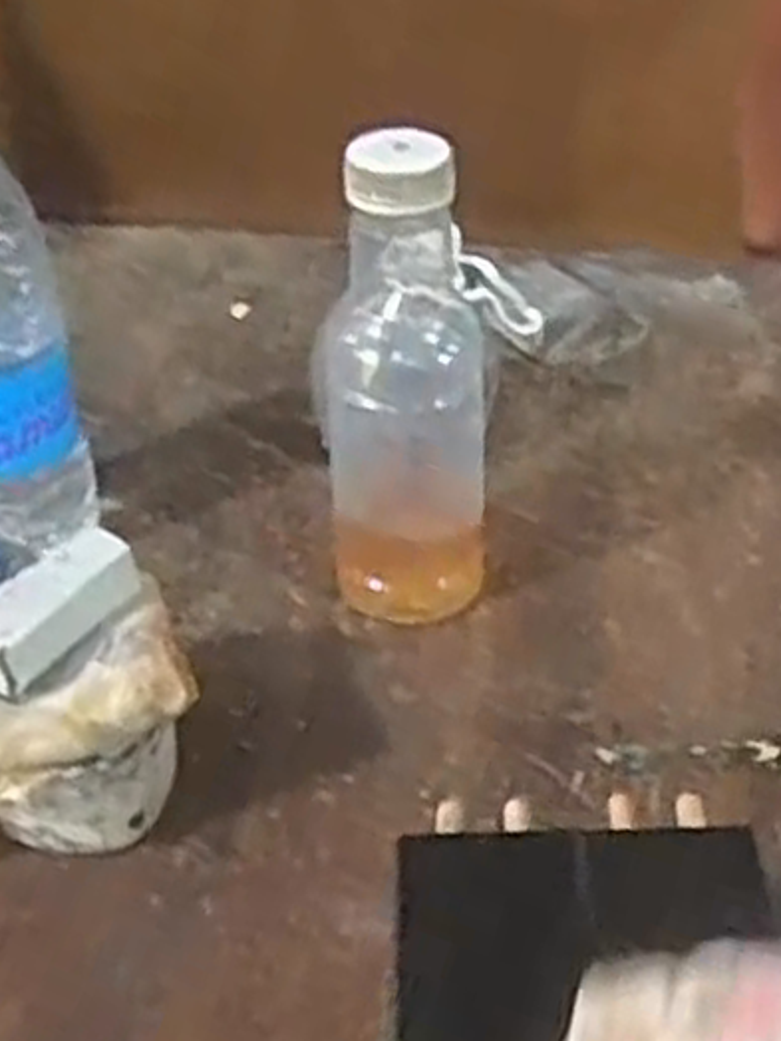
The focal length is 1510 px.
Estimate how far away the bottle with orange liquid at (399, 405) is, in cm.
62.3
